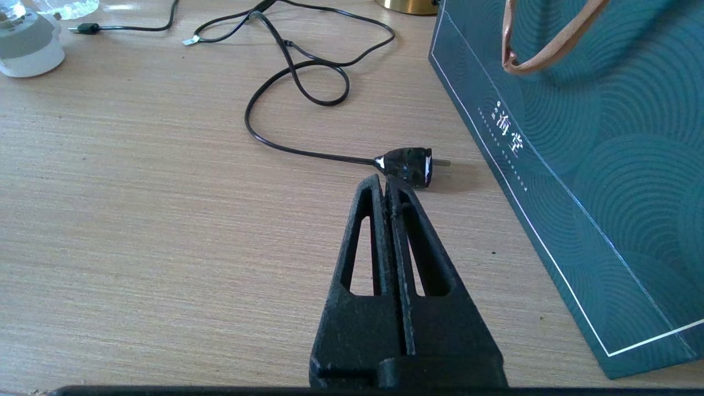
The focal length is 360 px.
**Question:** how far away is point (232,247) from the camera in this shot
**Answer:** ~24.8 centimeters

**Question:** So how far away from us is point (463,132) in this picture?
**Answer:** ~32.1 centimeters

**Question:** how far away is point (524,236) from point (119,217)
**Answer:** ~30.1 centimeters

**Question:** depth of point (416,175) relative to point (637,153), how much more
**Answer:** ~10.8 centimeters

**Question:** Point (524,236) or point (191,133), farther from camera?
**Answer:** Point (191,133)

